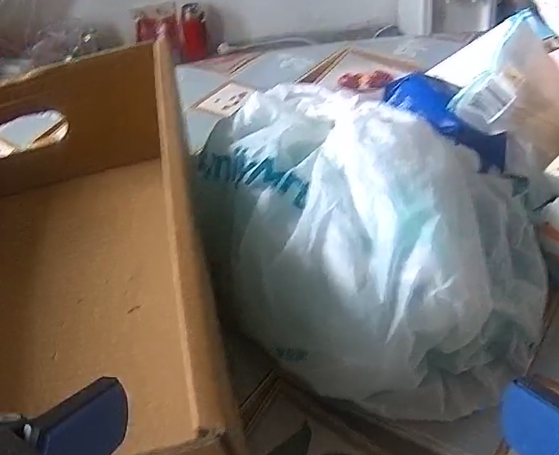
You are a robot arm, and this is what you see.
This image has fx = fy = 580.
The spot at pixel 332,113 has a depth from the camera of 377 millimeters.
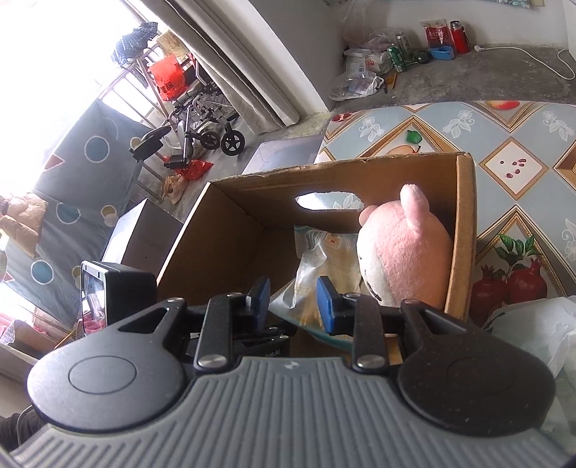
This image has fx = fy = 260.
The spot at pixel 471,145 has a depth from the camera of 294 millimeters.
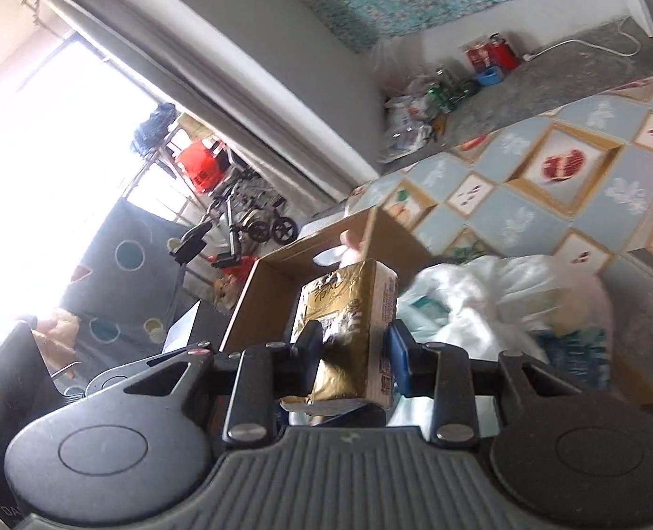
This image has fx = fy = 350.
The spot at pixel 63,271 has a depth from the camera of 2128 millimeters.
